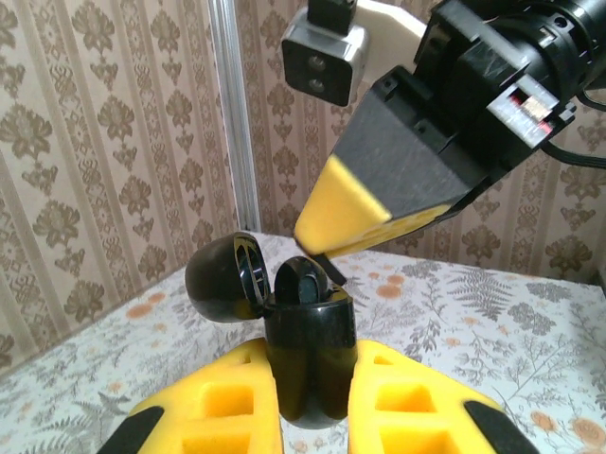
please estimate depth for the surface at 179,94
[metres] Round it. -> 0.72 m
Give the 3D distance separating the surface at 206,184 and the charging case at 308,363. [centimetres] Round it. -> 80 cm
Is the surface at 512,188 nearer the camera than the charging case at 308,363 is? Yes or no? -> no
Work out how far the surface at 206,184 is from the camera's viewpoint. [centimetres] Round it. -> 83 cm
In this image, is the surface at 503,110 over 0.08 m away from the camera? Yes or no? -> yes
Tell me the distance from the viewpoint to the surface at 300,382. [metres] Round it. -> 0.07 m
